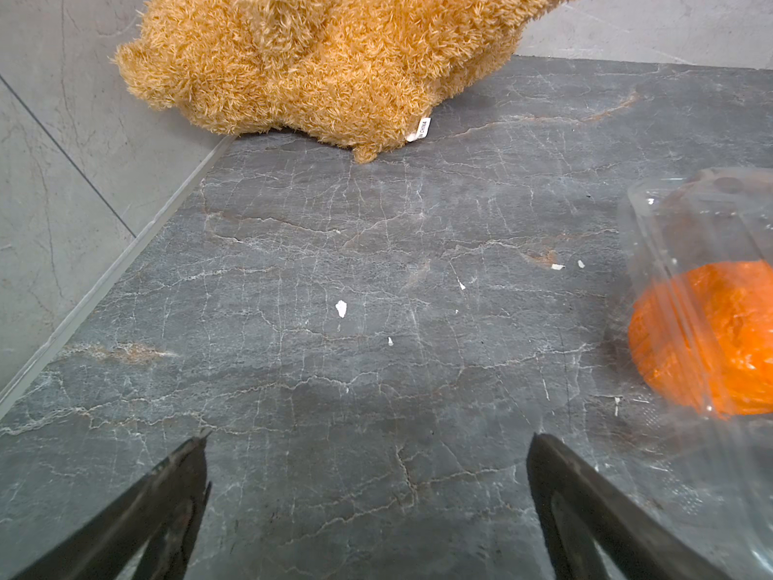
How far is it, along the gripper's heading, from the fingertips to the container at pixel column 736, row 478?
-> 2.0 centimetres
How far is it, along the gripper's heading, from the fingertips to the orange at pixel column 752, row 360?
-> 2.2 centimetres
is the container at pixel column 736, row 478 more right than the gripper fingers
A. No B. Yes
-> B
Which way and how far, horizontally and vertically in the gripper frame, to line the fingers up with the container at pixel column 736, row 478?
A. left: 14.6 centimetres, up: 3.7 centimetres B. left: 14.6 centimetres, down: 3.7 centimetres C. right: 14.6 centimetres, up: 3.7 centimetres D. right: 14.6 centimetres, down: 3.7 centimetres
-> D
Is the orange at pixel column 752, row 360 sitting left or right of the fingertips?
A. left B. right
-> B
